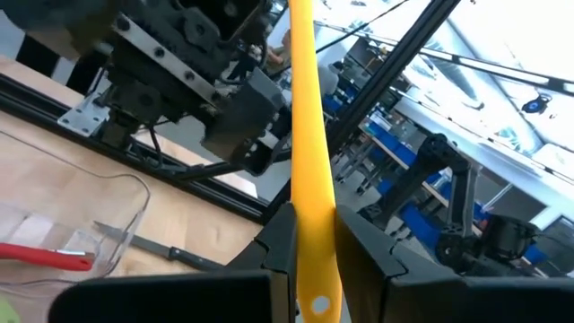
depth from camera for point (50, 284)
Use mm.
302 mm
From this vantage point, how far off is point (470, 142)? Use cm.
466.9 cm
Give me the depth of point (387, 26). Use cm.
449.1 cm
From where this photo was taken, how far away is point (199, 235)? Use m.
0.517 m
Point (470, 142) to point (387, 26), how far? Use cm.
228.4 cm
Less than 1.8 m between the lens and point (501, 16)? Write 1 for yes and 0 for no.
0
